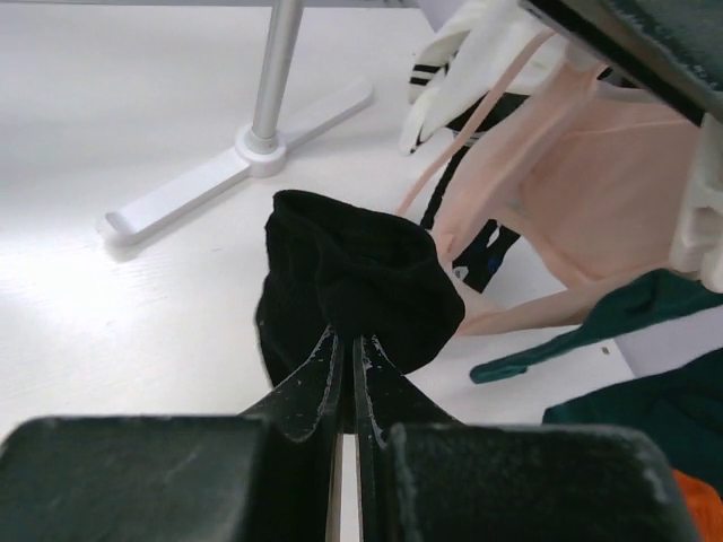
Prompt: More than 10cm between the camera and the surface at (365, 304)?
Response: yes

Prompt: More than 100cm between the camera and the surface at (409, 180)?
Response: no

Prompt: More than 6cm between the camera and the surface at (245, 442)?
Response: no

